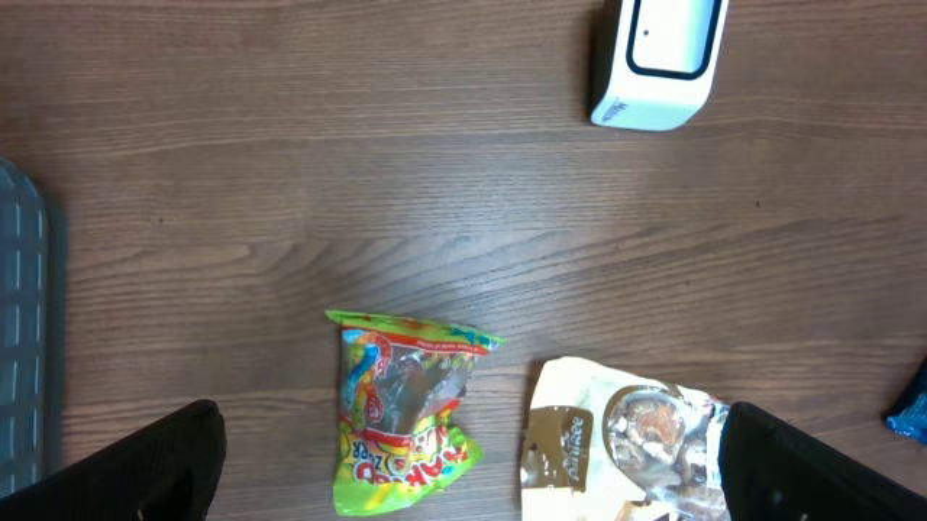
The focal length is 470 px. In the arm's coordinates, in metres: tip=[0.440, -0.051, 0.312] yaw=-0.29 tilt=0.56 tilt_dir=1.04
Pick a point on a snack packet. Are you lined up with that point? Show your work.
Snack packet: at (410, 356)
Spot straight below the gripper: (411, 332)
Error right in the image ≈ -0.001 m
Error up in the image ≈ -0.018 m
Image right, in the arm's axes = (cos(yaw), sin(yaw)) = (cos(-0.29), sin(-0.29)) = (0.958, -0.286)
Image up, in the arm's axes = (-sin(yaw), cos(yaw)) = (0.286, 0.958)
Move = error right × image right + error up × image up = -0.001 × (0.958, -0.286) + (-0.018) × (0.286, 0.958) = (-0.006, -0.017) m
New position = tip + move = (0.440, -0.051) + (-0.006, -0.017) = (0.434, -0.068) m
Length of the move = √((-0.006)² + (-0.017)²) = 0.018 m
Lined up (within 0.02 m)? 0.018 < 0.02, so yes
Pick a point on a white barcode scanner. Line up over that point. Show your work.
White barcode scanner: at (658, 35)
Spot straight below the gripper: (411, 332)
Error right in the image ≈ 0.190 m
Error up in the image ≈ 0.240 m
Image right, in the arm's axes = (cos(yaw), sin(yaw)) = (cos(-0.29), sin(-0.29)) = (0.958, -0.286)
Image up, in the arm's axes = (-sin(yaw), cos(yaw)) = (0.286, 0.958)
Move = error right × image right + error up × image up = 0.190 × (0.958, -0.286) + 0.240 × (0.286, 0.958) = (0.251, 0.176) m
New position = tip + move = (0.440, -0.051) + (0.251, 0.176) = (0.691, 0.125) m
Length of the move = √(0.251² + 0.176²) = 0.307 m
Lined up already (within 0.02 m)? 0.307 ≥ 0.02, so no
